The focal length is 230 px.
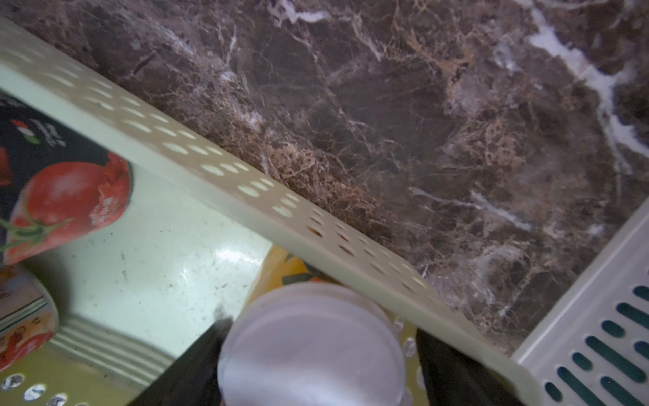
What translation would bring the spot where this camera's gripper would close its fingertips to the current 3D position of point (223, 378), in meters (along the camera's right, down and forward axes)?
(-0.030, -0.003, -0.028)

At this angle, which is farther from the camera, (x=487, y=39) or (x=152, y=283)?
(x=152, y=283)

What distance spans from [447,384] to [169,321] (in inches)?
6.83

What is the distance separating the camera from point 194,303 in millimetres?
158

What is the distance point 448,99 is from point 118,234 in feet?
0.712

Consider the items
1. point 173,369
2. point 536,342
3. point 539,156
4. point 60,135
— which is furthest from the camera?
point 536,342

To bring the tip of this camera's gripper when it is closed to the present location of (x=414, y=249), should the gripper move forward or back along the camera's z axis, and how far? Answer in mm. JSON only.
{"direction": "forward", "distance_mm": 53}

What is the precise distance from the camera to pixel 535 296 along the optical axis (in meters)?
0.155

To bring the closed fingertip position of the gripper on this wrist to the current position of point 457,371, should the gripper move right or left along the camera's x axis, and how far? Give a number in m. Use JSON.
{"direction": "right", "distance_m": 0.041}

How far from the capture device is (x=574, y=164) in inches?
5.34

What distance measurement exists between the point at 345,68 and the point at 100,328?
0.234 metres

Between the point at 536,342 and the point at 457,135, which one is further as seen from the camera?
the point at 536,342

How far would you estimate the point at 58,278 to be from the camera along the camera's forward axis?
15.4 centimetres

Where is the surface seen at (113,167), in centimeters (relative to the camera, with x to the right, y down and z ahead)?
(-11.6, -1.9, 12.6)

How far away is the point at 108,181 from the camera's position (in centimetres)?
12.4

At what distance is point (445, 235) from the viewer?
14.6 cm

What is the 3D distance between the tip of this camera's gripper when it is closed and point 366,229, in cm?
6.7

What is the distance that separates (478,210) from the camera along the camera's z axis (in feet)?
0.467

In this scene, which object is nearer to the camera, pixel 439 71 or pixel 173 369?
pixel 173 369

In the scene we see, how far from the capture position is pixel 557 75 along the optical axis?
0.412ft

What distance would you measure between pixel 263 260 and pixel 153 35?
13.3cm

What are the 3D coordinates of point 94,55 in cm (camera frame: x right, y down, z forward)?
(-12.6, -7.6, 12.6)

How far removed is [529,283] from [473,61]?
0.138m

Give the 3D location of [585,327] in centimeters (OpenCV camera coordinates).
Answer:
(16.1, 7.0, 13.9)

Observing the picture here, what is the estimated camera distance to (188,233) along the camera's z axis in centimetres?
14.6

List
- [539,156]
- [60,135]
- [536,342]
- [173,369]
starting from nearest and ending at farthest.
1. [173,369]
2. [60,135]
3. [539,156]
4. [536,342]
